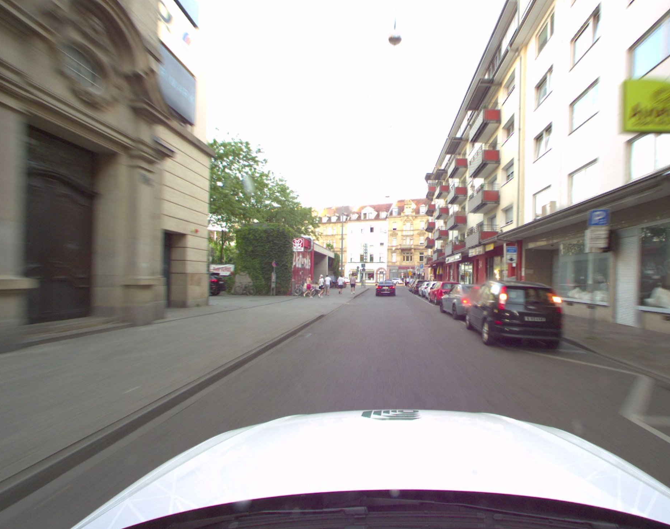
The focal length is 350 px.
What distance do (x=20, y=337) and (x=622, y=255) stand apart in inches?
613

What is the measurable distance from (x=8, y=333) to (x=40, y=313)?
1.78 m

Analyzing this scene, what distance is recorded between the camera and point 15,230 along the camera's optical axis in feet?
22.9

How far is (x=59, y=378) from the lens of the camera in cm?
534

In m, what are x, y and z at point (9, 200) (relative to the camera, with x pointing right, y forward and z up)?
(-5.43, 6.92, 1.05)

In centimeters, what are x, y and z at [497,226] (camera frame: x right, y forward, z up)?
(1154, 2324, 264)

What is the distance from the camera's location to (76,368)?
19.0ft

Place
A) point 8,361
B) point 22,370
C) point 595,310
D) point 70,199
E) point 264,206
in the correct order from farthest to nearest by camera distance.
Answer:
point 264,206 → point 595,310 → point 70,199 → point 8,361 → point 22,370

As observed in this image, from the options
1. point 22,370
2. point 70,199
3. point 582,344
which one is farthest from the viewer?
point 70,199

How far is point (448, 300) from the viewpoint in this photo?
47.1 feet

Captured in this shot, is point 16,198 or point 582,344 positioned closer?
point 16,198

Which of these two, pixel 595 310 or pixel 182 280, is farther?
pixel 182 280

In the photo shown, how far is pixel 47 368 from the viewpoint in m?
5.84

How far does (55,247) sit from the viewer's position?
28.6ft

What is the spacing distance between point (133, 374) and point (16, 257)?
3359mm

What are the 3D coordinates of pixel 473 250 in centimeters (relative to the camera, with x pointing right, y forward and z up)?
(1064, 2529, 106)

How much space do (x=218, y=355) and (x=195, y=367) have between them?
2.99ft

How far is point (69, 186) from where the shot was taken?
906 cm

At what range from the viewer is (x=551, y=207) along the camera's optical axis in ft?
47.5

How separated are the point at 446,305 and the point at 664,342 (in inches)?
321

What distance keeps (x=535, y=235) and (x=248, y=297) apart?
19295 mm

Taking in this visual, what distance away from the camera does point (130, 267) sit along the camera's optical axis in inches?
392
